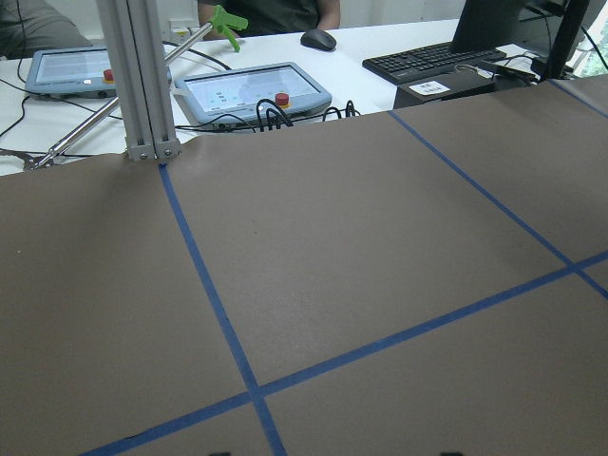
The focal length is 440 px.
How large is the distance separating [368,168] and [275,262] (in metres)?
0.23

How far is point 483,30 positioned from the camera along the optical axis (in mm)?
896

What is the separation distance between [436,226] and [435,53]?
2.783 ft

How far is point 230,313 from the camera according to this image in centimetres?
42.8

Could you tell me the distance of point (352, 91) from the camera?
1.04m

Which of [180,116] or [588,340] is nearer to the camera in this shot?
[588,340]

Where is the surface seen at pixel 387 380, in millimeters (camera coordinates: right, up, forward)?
(73, -133, 388)

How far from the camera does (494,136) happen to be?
733mm

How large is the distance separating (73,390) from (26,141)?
0.62 meters

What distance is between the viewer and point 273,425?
35.2 centimetres

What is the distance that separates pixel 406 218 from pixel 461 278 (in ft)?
0.35

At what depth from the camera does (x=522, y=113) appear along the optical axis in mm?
804

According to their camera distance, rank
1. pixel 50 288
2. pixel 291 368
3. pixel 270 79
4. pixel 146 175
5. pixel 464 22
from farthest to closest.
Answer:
pixel 270 79, pixel 464 22, pixel 146 175, pixel 50 288, pixel 291 368

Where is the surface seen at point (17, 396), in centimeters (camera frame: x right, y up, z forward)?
(-23.1, -13.4, 35.3)

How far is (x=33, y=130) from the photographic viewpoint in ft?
2.72

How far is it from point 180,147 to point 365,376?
40.5cm

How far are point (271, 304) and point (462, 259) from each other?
0.23 meters

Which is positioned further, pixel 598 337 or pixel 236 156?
pixel 236 156

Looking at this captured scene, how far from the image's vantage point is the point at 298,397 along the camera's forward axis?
37.0cm

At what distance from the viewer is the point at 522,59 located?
123.7 centimetres

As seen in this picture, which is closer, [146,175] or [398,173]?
[146,175]

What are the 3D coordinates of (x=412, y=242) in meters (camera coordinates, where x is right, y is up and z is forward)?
(0.129, -0.015, 0.524)

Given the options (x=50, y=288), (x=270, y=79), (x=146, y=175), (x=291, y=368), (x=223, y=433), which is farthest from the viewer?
(x=270, y=79)
